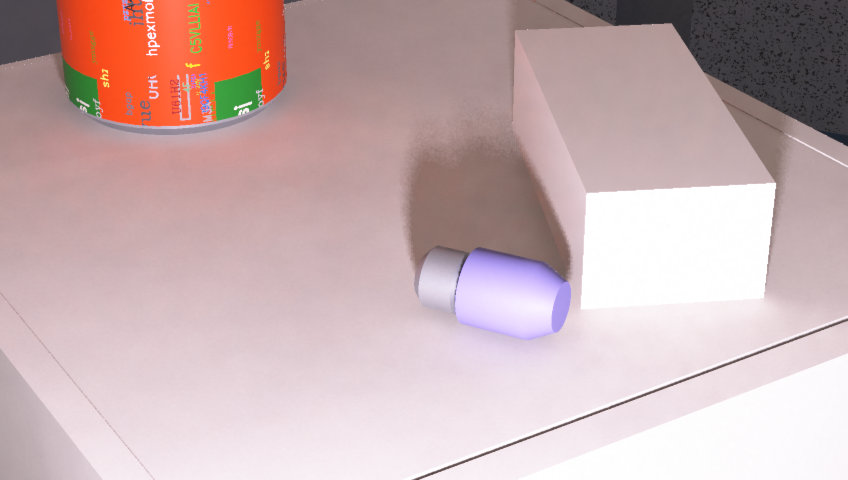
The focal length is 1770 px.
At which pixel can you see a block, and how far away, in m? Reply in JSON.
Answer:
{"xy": [639, 168], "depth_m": 0.472}

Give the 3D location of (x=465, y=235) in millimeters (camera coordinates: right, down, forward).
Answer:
(12, -1, 512)

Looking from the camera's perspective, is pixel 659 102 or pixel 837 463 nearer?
pixel 837 463

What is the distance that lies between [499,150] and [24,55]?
976 mm

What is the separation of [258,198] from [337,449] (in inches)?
5.24

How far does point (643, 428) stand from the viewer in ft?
1.399

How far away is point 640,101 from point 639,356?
89 millimetres

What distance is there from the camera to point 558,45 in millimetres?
547

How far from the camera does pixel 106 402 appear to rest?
1.430ft

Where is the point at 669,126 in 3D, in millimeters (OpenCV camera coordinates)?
(69, -32, 495)

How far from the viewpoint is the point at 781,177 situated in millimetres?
545

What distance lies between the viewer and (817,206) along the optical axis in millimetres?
528

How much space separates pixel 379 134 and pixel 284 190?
49 mm

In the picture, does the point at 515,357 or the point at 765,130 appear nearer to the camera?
the point at 515,357

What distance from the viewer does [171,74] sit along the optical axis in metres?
0.558

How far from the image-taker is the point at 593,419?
0.430 m

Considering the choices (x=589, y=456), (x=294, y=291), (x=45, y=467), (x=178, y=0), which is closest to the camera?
(x=589, y=456)

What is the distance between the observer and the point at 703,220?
0.467 metres
